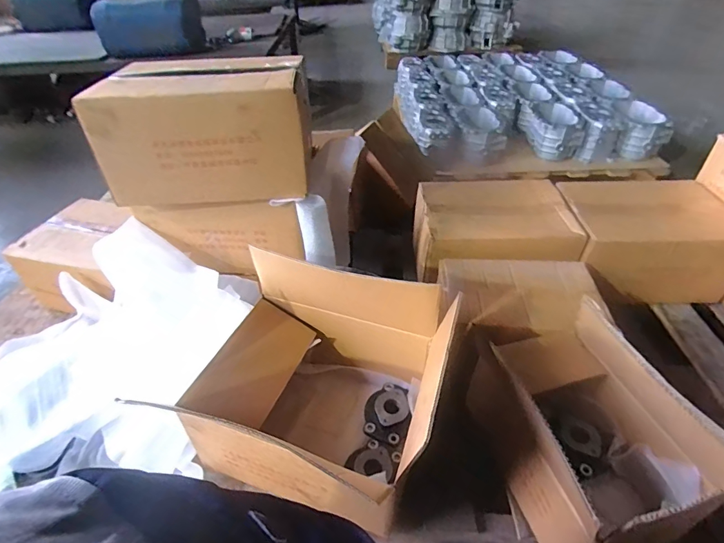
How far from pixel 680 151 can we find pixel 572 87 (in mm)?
787

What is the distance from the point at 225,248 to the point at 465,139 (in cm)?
113.5

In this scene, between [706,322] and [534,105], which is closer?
[706,322]

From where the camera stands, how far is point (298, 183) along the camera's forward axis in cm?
80.4

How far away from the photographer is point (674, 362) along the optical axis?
104.5 cm

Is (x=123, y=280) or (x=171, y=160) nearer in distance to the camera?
(x=171, y=160)

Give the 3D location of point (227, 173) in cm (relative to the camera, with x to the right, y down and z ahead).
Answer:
(-26.1, -18.9, 78.2)

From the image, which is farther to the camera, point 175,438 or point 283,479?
point 175,438

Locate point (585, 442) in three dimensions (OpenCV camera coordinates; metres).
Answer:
(0.412, 0.317, 0.782)

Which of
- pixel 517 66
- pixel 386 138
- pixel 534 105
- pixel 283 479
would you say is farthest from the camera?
pixel 517 66

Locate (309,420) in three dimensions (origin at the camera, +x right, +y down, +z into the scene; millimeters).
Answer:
(-110, 308, 847)

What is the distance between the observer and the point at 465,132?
5.433ft

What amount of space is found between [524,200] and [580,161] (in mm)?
875

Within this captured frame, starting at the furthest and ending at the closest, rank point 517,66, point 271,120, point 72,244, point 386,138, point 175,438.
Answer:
point 517,66 > point 386,138 > point 72,244 > point 175,438 > point 271,120

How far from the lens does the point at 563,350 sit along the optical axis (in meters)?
0.796

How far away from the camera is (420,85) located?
82.75 inches

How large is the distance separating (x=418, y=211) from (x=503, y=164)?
763mm

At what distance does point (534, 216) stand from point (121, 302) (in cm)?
104.4

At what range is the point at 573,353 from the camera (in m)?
0.791

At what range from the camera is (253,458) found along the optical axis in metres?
0.654

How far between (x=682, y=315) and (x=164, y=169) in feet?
4.354

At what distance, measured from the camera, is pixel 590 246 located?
1021mm

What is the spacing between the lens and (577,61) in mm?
2424
